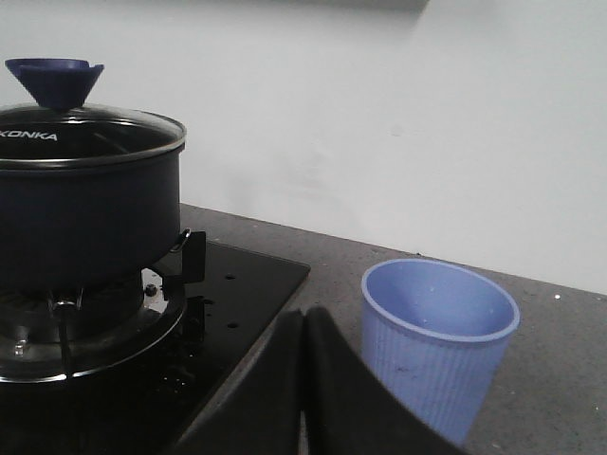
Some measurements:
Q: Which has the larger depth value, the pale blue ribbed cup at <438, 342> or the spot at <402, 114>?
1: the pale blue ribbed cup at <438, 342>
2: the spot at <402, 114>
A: 2
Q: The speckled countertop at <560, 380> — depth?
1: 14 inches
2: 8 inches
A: 1
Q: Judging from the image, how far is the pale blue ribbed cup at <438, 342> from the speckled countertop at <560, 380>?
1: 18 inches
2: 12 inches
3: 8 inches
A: 3
